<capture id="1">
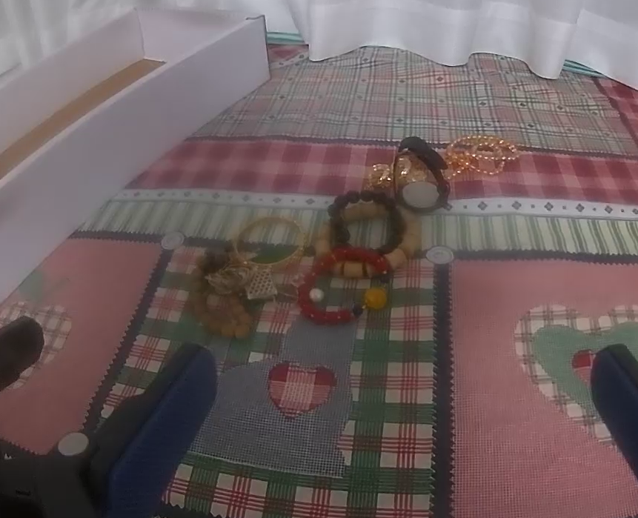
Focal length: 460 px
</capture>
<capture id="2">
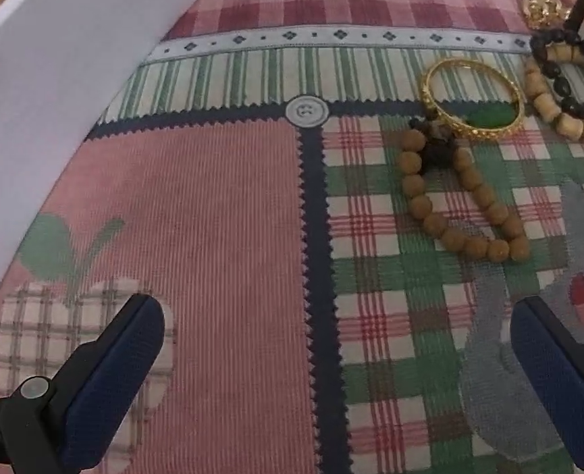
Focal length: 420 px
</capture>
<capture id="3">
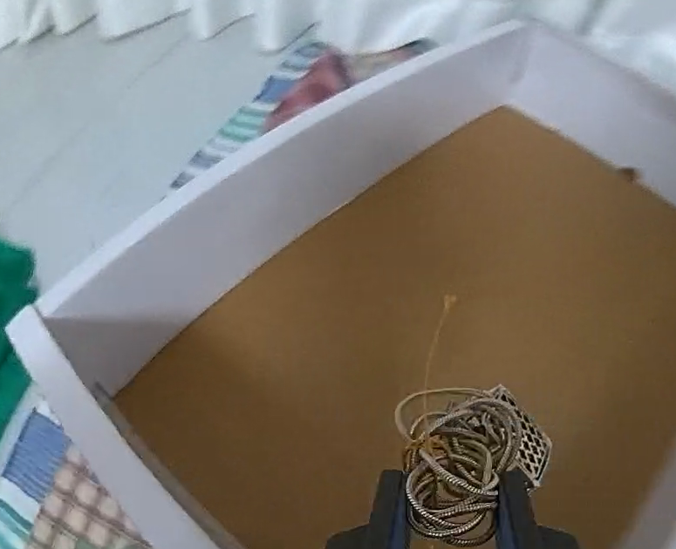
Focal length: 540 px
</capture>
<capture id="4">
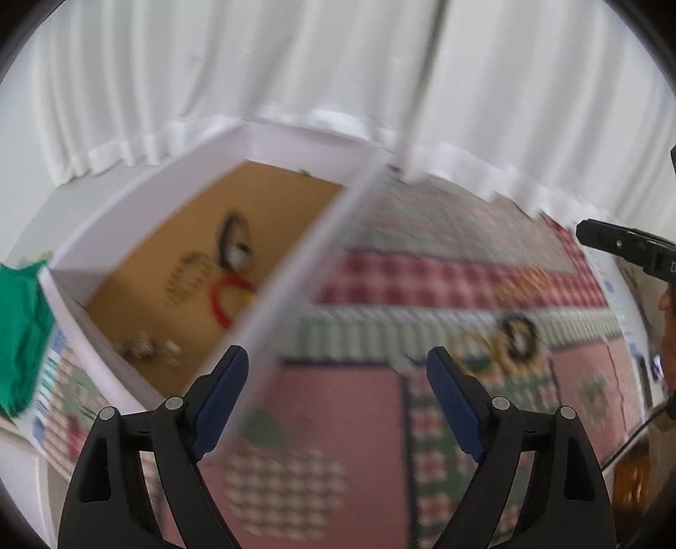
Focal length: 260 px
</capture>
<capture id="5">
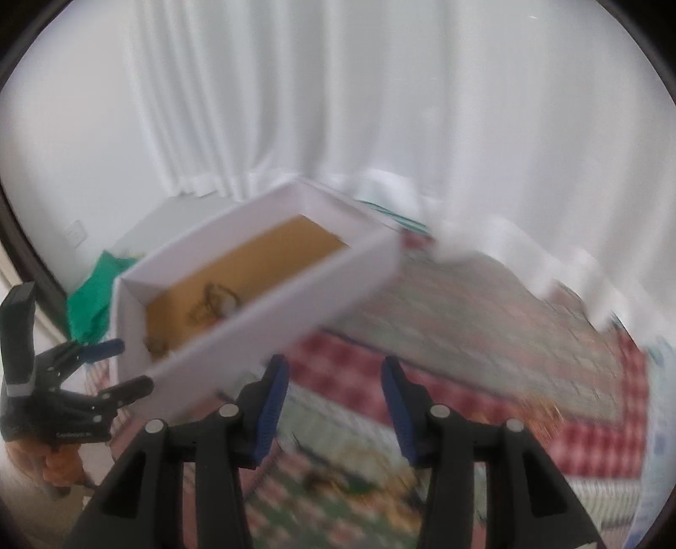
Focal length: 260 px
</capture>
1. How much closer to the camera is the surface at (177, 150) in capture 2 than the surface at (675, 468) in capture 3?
39 millimeters.
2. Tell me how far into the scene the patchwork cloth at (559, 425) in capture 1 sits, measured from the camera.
257 millimeters.
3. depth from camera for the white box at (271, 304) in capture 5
299 millimeters.
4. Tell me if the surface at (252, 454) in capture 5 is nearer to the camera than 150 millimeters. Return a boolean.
True
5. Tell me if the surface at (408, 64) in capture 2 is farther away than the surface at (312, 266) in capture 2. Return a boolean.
True
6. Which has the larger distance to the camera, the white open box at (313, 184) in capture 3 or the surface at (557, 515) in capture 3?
The white open box at (313, 184) in capture 3.
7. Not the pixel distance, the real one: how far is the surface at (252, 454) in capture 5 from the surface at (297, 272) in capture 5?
416 millimeters.
